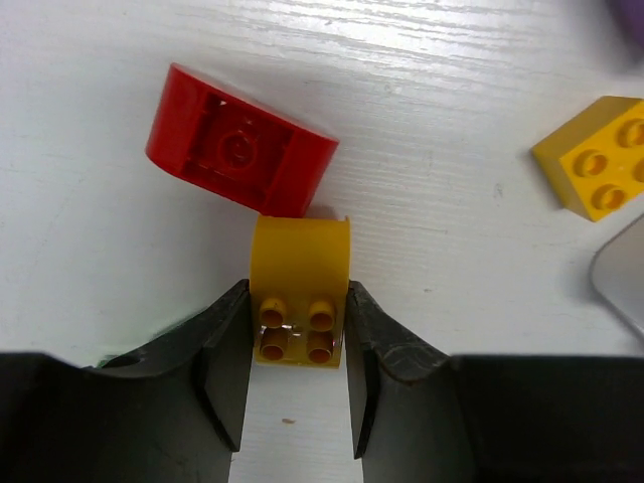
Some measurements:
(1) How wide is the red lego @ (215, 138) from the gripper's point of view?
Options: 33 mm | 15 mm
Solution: 33 mm
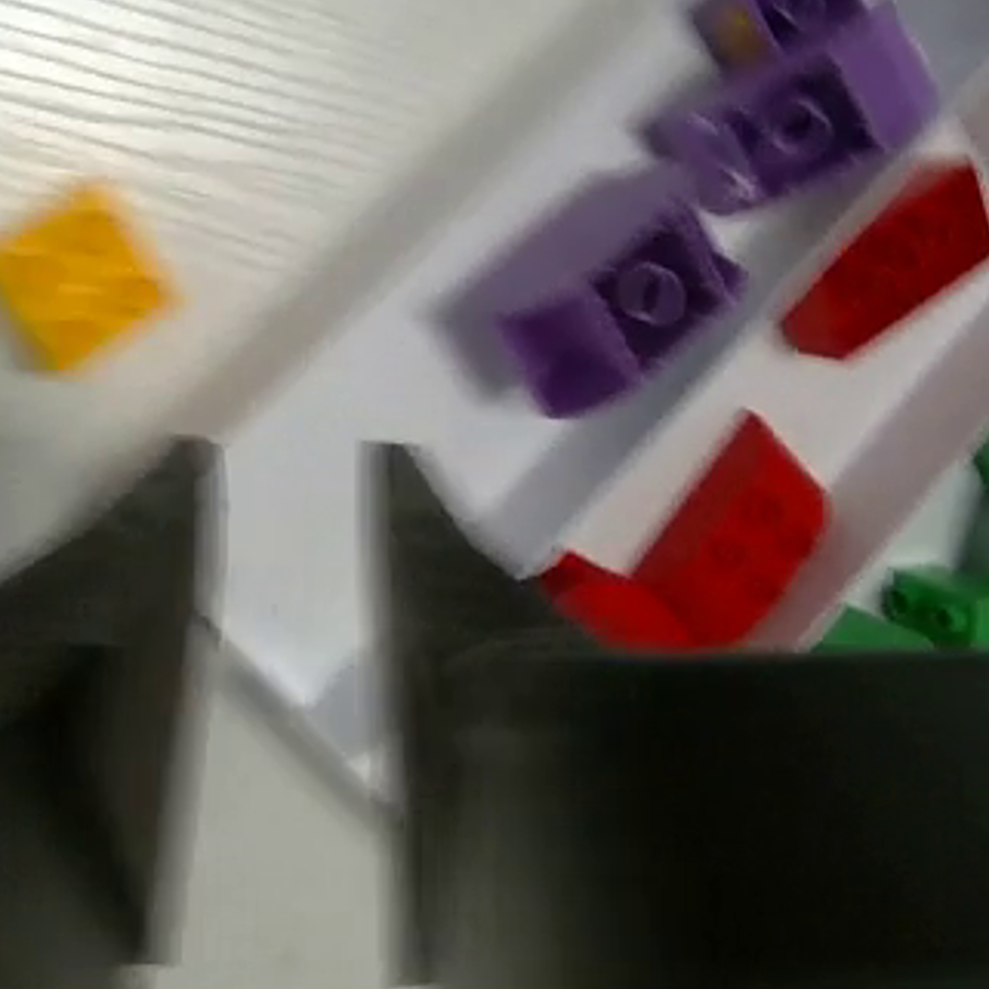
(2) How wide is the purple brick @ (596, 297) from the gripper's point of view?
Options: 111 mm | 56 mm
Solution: 56 mm
